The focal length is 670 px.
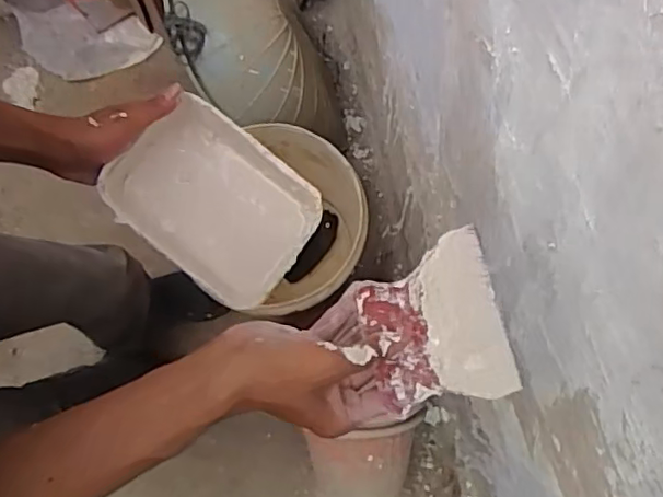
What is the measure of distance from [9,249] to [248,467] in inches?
32.33

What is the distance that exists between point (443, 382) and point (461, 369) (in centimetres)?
1.6

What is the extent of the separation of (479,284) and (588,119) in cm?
13.4

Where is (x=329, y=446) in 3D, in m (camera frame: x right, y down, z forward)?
(-0.003, 0.360, 1.217)

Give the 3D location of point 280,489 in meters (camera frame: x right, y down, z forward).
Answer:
(-0.106, 0.503, 1.390)

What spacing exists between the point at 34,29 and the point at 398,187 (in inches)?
38.30

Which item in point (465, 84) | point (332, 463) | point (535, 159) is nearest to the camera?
point (535, 159)

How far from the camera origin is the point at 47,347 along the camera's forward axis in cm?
147.6

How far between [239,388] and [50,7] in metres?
1.497

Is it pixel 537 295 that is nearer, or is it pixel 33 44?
pixel 537 295

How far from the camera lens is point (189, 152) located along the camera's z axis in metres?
0.595

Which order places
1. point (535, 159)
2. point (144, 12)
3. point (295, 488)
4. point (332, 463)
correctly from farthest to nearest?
point (144, 12)
point (295, 488)
point (332, 463)
point (535, 159)

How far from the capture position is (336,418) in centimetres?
43.4

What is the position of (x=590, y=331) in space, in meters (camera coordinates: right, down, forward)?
(0.192, 0.061, 0.494)

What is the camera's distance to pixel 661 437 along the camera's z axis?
0.427 meters

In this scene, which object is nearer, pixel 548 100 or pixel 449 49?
pixel 548 100

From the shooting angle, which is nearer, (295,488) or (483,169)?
(483,169)

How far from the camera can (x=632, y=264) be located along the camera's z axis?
40.8cm

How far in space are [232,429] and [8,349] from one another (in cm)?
52.4

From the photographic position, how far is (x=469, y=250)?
0.478m

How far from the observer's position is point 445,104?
772 mm

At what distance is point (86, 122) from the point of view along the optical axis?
21.61 inches

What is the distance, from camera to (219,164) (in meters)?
0.600
